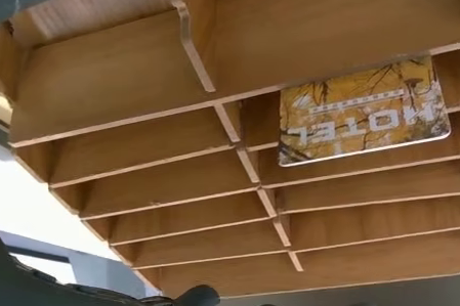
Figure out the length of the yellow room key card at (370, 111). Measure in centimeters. 5.2
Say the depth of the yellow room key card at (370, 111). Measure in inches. 5.5
